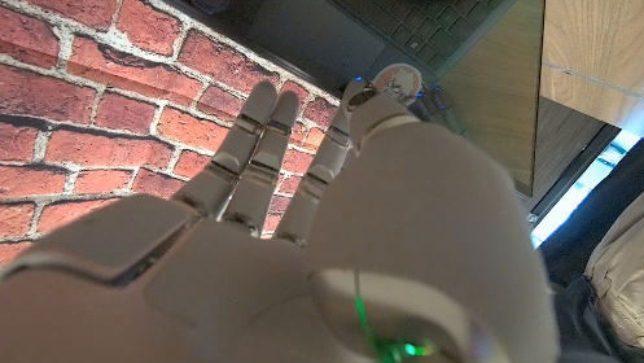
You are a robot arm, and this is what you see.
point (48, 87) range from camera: 0.376 m.
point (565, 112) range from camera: 1.554 m.
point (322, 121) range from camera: 0.746 m.
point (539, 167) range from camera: 1.650 m.
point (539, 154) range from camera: 1.639 m.
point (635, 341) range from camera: 0.896 m.
